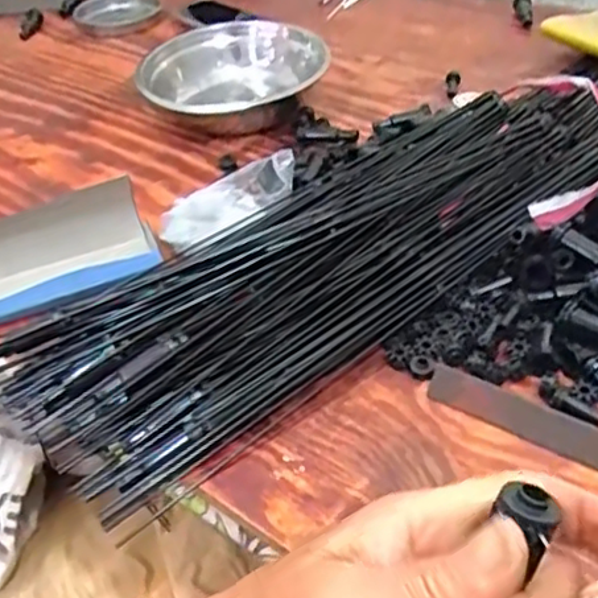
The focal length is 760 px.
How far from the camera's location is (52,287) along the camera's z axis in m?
0.682

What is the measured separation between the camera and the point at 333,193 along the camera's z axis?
0.688 m

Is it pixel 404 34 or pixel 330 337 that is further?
pixel 404 34

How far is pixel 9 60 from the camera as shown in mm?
1174

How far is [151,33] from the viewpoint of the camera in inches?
46.45

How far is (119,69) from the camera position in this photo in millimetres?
1106

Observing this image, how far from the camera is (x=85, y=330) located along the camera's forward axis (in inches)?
23.96

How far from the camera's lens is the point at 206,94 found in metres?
0.973

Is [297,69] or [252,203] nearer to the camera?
[252,203]

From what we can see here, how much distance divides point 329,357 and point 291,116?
39.1 cm

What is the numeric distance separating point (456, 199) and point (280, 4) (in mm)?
681

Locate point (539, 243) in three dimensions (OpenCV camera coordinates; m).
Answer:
(0.195, -0.045, 0.614)

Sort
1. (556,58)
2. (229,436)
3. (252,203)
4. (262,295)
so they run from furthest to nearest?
(556,58)
(252,203)
(262,295)
(229,436)

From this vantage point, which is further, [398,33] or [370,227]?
[398,33]

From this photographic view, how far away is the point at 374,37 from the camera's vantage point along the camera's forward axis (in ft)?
3.522

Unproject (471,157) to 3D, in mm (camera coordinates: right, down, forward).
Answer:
(160, -130, 700)

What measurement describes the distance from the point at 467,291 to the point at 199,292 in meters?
0.219

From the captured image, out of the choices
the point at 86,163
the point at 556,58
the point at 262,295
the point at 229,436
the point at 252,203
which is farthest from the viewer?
the point at 556,58

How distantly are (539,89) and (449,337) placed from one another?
0.401m

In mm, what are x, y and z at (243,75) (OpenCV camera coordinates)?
(-70, -283, 975)

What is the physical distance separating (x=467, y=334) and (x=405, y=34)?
23.89 inches

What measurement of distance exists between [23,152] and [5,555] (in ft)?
1.696

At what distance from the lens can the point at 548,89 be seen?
84.3cm
